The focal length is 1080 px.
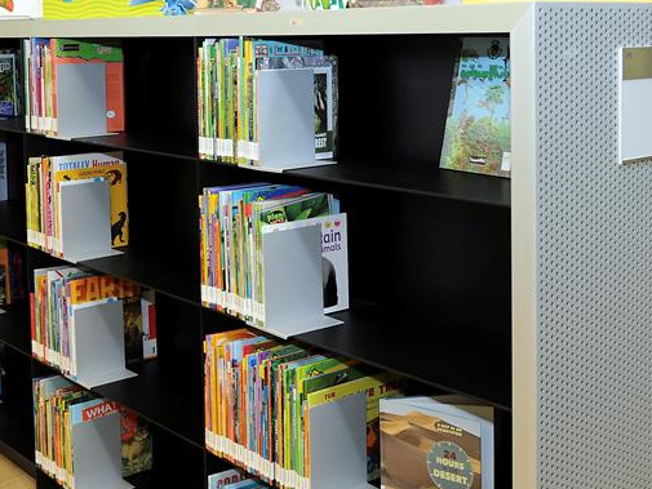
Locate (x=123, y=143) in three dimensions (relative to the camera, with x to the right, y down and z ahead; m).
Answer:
(-0.64, -0.32, 3.36)

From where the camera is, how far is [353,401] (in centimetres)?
269

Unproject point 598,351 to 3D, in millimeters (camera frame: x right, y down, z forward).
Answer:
(547, 214, 2202)

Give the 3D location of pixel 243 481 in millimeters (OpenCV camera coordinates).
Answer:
(-229, 655, 3019)

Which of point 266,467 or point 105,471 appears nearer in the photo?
point 266,467

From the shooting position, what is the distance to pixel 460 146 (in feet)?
8.44

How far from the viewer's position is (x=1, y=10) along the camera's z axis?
422cm

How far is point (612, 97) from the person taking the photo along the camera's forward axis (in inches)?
84.9

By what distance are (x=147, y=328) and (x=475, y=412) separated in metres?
1.64

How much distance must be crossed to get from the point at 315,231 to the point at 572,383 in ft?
2.81

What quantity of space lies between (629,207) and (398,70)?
33.2 inches

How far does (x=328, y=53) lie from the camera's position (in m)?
2.85

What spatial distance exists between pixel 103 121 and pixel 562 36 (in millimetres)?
2022

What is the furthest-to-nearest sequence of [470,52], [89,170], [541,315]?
[89,170] > [470,52] > [541,315]

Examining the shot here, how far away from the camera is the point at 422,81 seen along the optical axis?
2.80 metres

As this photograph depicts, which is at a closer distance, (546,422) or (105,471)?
(546,422)

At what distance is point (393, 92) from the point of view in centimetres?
287

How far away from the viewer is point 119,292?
12.0 ft

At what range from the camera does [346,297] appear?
286 cm

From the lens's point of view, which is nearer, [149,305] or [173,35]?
[173,35]

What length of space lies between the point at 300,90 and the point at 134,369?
1.40 m

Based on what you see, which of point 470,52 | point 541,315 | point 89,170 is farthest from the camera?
point 89,170

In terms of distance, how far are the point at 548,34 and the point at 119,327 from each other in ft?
6.90
